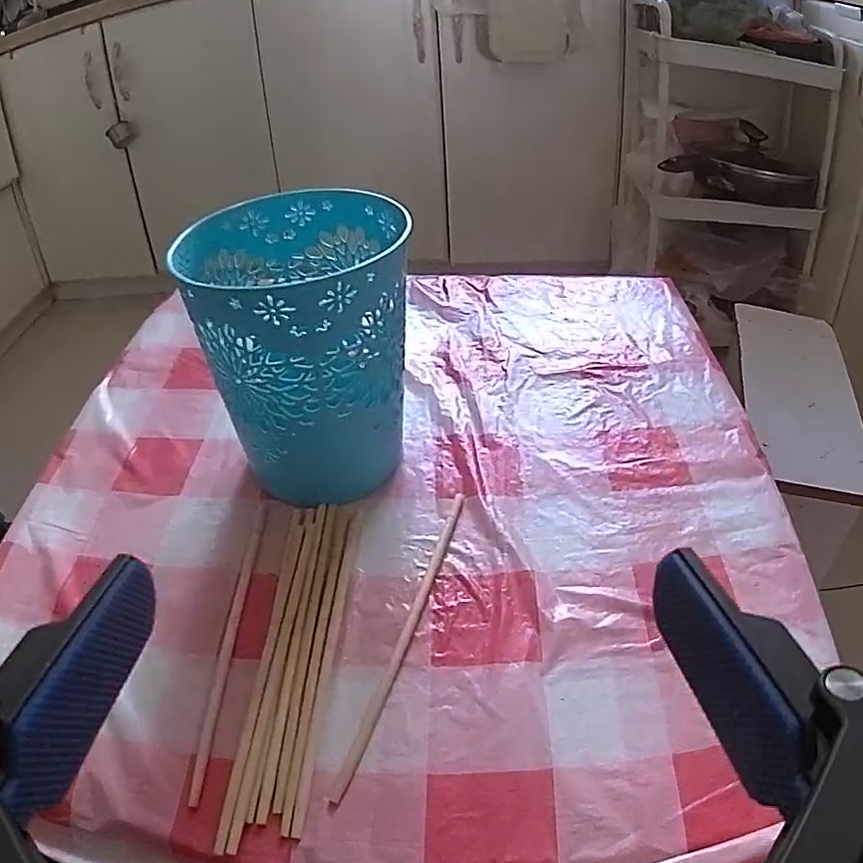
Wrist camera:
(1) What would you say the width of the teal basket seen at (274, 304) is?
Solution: 10.6 centimeters
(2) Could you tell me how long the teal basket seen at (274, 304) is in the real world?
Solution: 19.3 centimeters
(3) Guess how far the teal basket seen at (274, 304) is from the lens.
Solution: 27.1 centimeters
